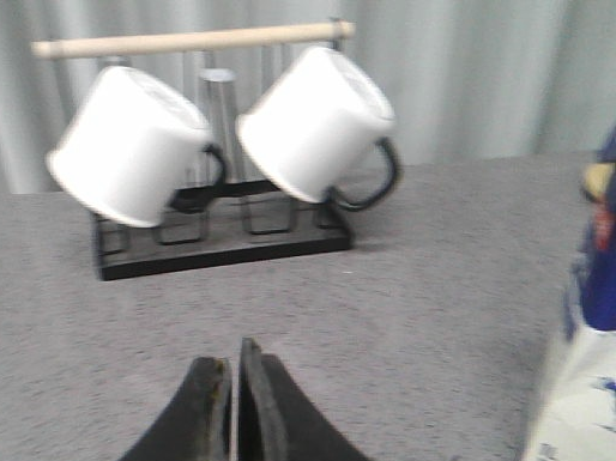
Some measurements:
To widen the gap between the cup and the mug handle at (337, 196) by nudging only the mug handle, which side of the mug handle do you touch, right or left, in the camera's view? left
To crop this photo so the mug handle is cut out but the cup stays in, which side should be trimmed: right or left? right
